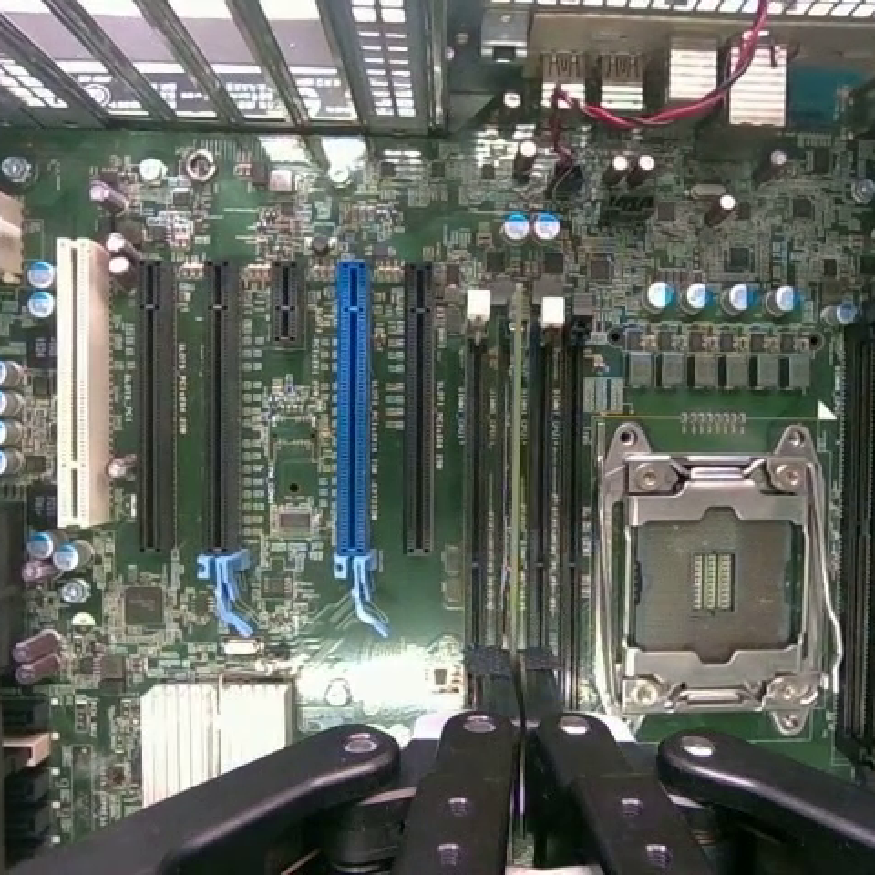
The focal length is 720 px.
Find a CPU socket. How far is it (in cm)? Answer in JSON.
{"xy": [711, 597], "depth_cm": 23.3}
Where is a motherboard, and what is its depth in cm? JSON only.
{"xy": [396, 427], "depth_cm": 22.9}
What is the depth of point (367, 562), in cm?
21.9
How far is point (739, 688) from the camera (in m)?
0.233
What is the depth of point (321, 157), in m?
0.226
